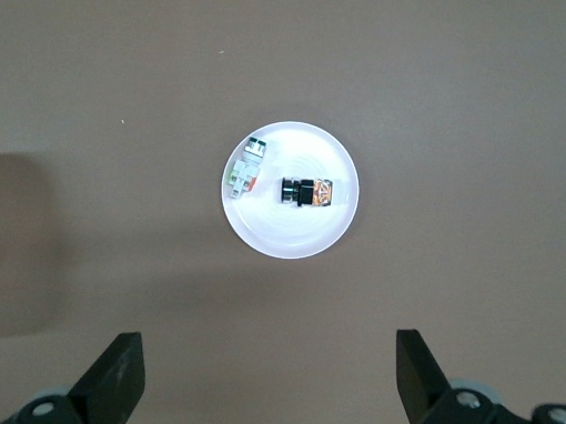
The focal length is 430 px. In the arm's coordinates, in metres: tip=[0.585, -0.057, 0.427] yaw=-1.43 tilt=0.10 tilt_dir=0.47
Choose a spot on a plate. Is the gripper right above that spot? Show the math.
Plate: pixel (279, 230)
Spot straight below the gripper: (297, 220)
Offset right in the picture ~ -0.026 m
Offset up in the picture ~ -0.013 m
Picture right, in the arm's axes = (cos(yaw), sin(yaw)) = (cos(-1.43), sin(-1.43)) = (0.140, -0.990)
Picture up, in the arm's axes = (-sin(yaw), cos(yaw)) = (0.990, 0.140)
Move = offset right * picture right + offset up * picture up = -0.026 * (0.140, -0.990) + (-0.013) * (0.990, 0.140) = (-0.017, 0.024) m
New position = tip + move = (0.585, -0.057) + (-0.017, 0.024) = (0.568, -0.033) m
Distance to move = sqrt((-0.017)**2 + 0.024**2) = 0.029 m
Lined up (within 0.02 m)? 0.029 >= 0.02, so no
